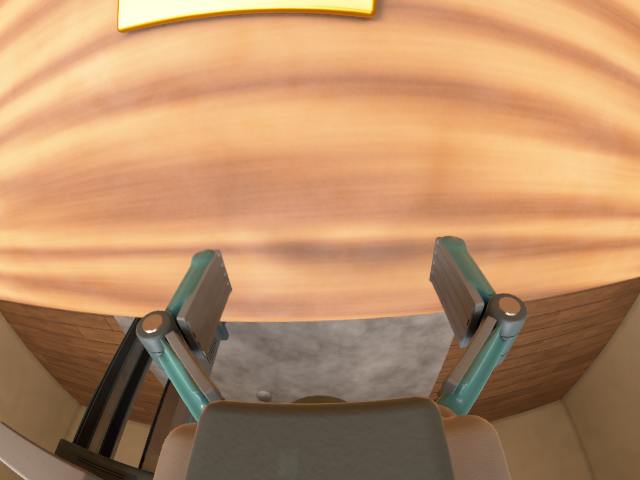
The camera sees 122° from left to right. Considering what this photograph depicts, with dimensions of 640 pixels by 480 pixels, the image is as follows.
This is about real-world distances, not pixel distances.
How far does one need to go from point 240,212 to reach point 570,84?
21.4cm

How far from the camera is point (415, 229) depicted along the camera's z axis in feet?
0.564

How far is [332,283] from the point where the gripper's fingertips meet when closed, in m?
0.061

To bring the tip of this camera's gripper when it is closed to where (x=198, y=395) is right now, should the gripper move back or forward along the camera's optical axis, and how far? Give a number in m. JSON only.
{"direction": "back", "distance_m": 0.065}

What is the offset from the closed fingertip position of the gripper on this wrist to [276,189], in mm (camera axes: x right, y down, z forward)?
(-27, -38, 24)

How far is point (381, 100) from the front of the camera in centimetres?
13.4

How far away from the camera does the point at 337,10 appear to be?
105 millimetres

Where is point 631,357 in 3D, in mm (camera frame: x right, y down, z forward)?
(2397, 904, 1280)

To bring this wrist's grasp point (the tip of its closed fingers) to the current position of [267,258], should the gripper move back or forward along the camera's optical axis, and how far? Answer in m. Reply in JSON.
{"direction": "forward", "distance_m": 0.048}

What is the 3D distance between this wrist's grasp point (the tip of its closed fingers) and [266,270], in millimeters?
66

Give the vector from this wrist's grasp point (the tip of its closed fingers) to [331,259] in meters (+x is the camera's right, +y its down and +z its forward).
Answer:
(0.003, 0.001, 0.048)

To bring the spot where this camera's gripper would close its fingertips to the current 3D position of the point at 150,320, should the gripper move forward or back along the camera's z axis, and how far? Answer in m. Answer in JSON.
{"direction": "back", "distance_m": 0.044}

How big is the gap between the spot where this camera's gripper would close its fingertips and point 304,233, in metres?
0.043

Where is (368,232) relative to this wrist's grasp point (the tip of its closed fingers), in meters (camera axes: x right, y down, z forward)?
(0.024, -0.015, 0.038)

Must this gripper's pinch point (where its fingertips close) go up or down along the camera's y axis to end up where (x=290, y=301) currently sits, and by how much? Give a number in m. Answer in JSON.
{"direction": "down", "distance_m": 0.031}

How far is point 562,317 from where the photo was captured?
134.6 cm

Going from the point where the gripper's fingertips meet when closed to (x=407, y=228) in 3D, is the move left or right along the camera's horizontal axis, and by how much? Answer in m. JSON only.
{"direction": "right", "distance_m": 0.048}

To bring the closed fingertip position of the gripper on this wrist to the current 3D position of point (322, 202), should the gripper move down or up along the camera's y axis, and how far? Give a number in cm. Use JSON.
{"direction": "up", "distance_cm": 3.2}

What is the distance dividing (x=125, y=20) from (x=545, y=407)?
3503mm

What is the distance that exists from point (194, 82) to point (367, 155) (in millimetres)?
97
